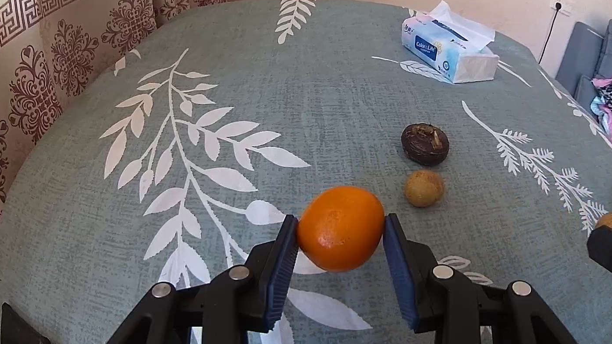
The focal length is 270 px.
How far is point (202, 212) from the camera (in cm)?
16.0
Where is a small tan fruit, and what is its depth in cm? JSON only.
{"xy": [424, 187], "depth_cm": 17.0}
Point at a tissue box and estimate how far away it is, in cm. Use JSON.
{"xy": [439, 45], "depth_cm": 30.9}
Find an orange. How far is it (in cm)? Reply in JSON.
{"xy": [339, 228], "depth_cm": 10.5}
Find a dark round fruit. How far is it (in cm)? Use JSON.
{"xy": [424, 143], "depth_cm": 20.1}
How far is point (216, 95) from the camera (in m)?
0.25
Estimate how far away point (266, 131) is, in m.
0.22
